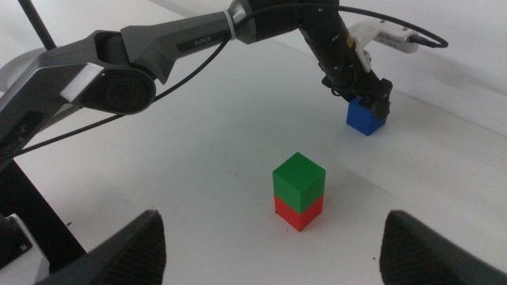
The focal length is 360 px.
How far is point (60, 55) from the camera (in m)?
0.371
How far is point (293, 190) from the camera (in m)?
0.451
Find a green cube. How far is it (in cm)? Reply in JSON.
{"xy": [299, 175], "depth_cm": 45.6}
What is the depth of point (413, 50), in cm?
51.3
